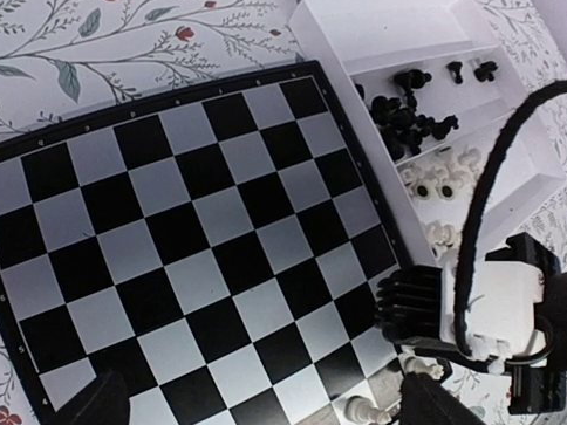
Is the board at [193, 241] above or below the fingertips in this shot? In the shot, the board at [193, 241] is above the fingertips.
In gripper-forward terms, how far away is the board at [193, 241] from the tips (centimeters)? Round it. Around 14 cm forward.
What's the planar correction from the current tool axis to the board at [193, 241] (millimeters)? The alignment correction needed for the board at [193, 241] in the gripper's own frame is 43 mm to the left and 43 mm down.
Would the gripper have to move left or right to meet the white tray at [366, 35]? The answer is right.
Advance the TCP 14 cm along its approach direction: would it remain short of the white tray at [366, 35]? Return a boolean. True
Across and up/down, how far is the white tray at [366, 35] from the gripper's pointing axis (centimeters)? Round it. To line the gripper up with the white tray at [366, 35] in its own frame, it should move 10 cm to the right and 7 cm up.
